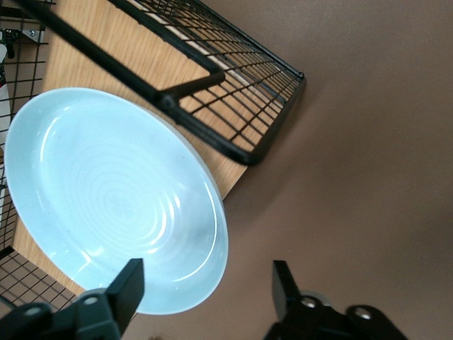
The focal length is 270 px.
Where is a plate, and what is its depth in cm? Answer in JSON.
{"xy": [114, 199], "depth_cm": 20.1}
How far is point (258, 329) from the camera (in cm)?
46.4
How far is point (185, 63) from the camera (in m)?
0.156
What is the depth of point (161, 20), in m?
0.142
